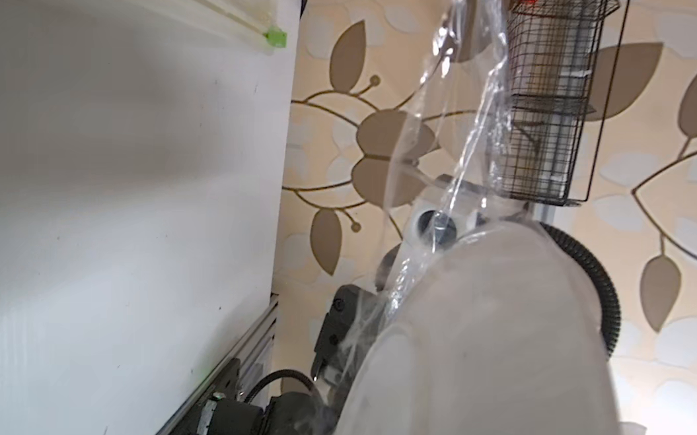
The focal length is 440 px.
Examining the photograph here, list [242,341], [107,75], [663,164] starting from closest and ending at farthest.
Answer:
1. [107,75]
2. [242,341]
3. [663,164]

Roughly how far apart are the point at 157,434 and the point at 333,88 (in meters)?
0.538

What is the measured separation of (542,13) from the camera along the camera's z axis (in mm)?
643

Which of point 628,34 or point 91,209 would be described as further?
point 628,34

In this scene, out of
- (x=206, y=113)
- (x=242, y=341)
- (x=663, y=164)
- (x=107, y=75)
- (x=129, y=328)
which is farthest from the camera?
(x=663, y=164)

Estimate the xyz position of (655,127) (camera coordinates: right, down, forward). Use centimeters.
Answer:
(43.7, -12.3, 69.1)

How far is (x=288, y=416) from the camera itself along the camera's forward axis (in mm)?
462

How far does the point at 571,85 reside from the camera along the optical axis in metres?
0.657

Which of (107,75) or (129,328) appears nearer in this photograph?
(107,75)

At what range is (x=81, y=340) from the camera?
26.7 cm

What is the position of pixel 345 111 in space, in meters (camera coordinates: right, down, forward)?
(-0.009, -0.166, 0.739)

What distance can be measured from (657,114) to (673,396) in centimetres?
40.3

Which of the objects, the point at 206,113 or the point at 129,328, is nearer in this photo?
the point at 129,328

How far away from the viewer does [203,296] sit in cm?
45.3

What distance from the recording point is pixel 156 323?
0.363 metres

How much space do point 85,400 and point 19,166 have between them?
16.0 cm

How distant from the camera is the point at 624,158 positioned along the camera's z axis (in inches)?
27.58

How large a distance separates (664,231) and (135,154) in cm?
74.0

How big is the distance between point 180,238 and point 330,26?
47.6 centimetres

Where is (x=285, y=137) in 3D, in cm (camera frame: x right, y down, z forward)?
(-10.3, -11.8, 68.9)

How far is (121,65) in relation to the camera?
0.265 meters

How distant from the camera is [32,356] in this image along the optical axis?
22.7 centimetres
